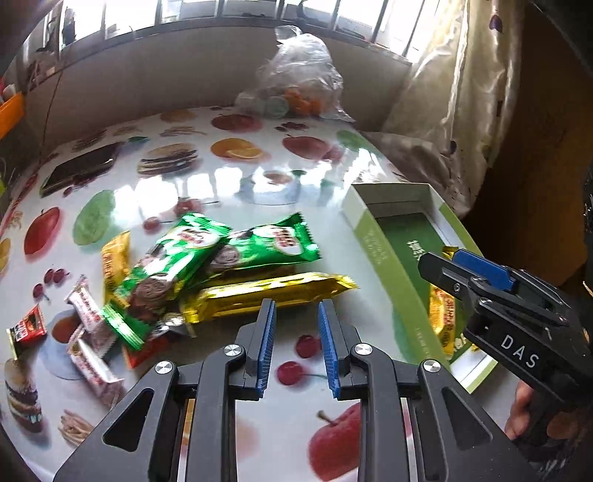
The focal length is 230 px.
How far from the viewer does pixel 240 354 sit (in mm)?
73

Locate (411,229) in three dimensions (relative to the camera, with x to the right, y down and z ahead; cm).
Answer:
(14.8, -2.5, 26.3)

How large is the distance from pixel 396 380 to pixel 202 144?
364 millimetres

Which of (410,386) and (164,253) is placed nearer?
(410,386)

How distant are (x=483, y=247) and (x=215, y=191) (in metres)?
0.934

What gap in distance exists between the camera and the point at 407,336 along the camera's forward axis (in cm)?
18.1

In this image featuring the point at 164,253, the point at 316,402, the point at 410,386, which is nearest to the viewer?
the point at 410,386

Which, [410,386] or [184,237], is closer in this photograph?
[410,386]

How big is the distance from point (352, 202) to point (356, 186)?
21mm

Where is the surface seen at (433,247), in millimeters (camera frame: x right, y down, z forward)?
(175, -3, 252)

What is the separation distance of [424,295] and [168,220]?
0.907 feet

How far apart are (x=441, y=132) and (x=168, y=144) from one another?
699mm

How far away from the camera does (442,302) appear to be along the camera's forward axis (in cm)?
18.3

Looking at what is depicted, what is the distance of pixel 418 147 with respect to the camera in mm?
519

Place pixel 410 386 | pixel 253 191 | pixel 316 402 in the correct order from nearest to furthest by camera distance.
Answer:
pixel 410 386 → pixel 316 402 → pixel 253 191

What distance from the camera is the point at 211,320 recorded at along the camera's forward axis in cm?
16.1

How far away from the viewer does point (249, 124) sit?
368mm

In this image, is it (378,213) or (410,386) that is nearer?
(410,386)

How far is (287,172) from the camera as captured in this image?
0.950 feet

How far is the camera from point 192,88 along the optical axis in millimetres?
376

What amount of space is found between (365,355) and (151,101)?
0.578 meters

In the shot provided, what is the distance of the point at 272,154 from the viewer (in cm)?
31.1

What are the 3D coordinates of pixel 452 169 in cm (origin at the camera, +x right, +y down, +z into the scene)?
(44.1, -22.5, 50.1)
